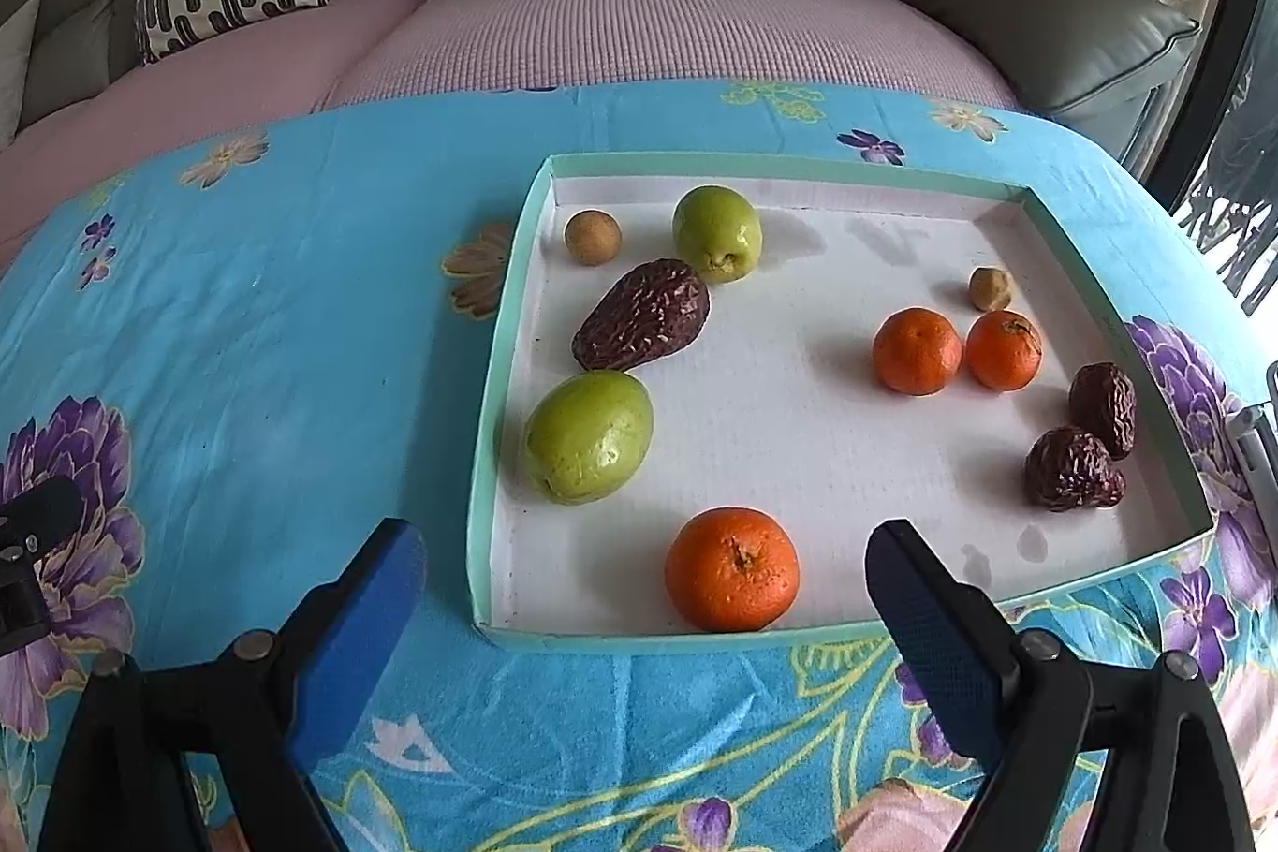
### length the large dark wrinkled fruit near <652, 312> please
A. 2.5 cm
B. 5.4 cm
B

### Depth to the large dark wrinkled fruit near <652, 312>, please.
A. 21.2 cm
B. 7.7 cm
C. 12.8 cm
A

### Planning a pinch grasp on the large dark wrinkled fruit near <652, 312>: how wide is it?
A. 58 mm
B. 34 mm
B

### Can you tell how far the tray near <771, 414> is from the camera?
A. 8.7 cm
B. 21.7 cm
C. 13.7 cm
B

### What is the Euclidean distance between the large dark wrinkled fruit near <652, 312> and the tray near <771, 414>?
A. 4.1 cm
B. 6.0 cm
B

